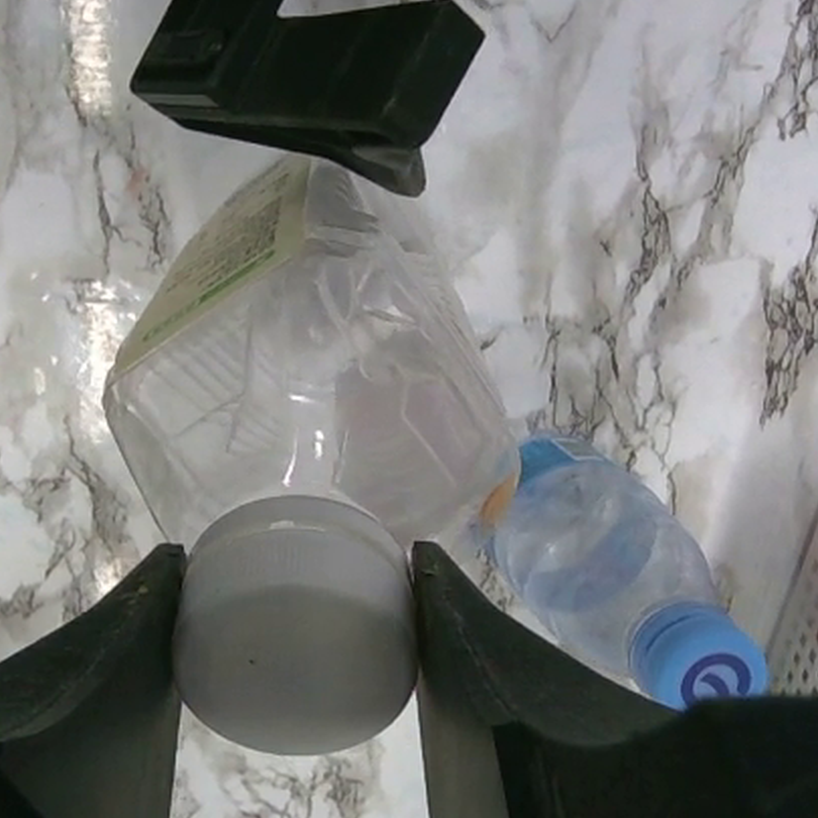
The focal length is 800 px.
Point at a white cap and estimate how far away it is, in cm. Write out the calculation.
Pixel: (295, 661)
Edges: (295, 497), (295, 754)
Apparent size = 754 − 497 = 257 px
Physical size ≈ 4.0 cm
Distance = focal length × physical size ÷ apparent size = 800 × 4.0 ÷ 257 = 12.5 cm
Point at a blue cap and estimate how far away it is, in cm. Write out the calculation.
Pixel: (689, 653)
Edges: (633, 664), (752, 642)
Apparent size = √((752 − 633)² + (664 − 642)²) = 121 px
Physical size ≈ 3.1 cm
Distance = focal length × physical size ÷ apparent size = 800 × 3.1 ÷ 121 = 20.5 cm
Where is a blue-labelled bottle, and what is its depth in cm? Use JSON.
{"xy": [596, 556], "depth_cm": 25.4}
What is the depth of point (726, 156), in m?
0.320
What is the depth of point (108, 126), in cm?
31.1
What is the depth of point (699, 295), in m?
0.340
